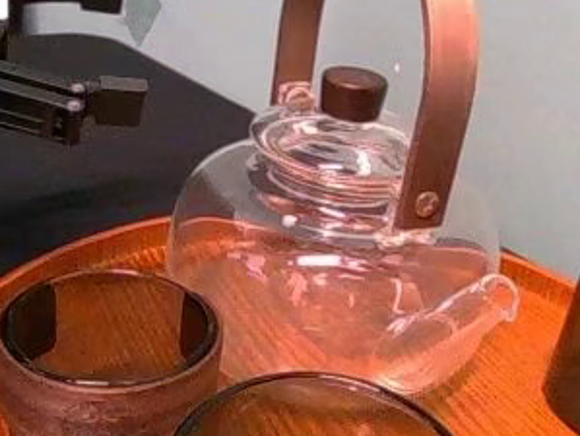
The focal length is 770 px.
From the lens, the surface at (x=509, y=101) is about 46.7 centimetres away.
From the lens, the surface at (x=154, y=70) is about 73.0 centimetres away.
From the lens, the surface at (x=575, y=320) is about 31.2 centimetres away.
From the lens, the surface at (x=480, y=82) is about 48.2 centimetres away.
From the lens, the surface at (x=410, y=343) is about 28.3 centimetres away.
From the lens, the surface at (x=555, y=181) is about 45.1 centimetres away.
